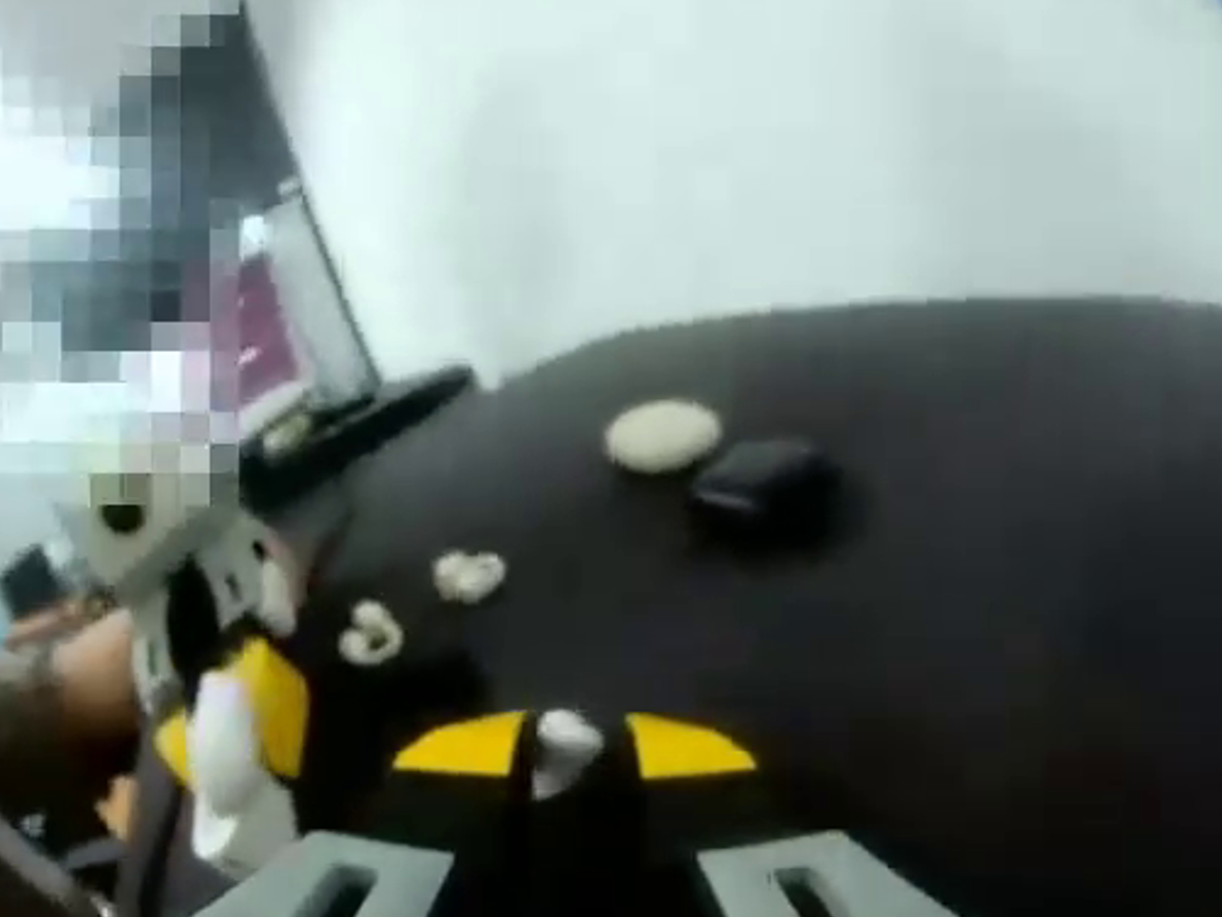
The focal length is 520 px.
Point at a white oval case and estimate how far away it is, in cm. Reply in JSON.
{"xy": [659, 437], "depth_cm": 25.0}
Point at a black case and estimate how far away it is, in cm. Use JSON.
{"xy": [764, 479], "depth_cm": 17.5}
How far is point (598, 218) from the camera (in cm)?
70.8
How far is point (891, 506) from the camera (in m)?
0.159
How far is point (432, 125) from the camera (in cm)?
86.4
